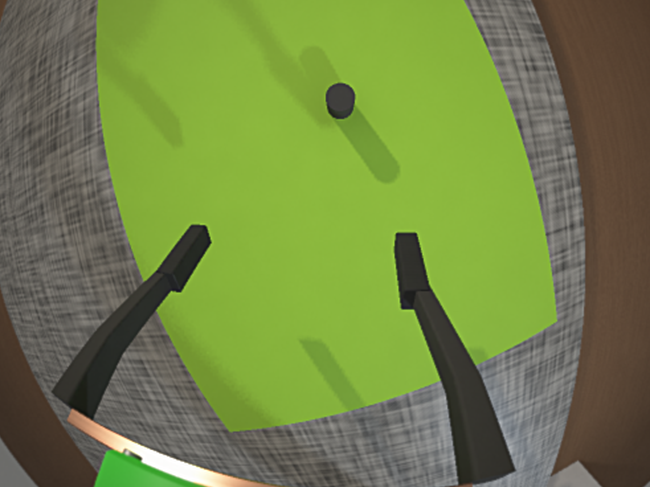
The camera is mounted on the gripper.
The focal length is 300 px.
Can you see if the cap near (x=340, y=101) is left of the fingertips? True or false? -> False
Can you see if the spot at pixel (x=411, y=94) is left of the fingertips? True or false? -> False
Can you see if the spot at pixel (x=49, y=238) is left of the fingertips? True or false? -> True
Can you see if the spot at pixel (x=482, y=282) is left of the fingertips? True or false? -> False
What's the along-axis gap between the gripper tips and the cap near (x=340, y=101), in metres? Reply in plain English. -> The forward offset of the cap near (x=340, y=101) from the gripper's fingertips along the gripper's axis is 0.056 m.
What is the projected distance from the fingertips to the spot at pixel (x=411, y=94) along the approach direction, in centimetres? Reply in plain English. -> The approach depth from the fingertips to the spot at pixel (x=411, y=94) is about 8.5 cm.
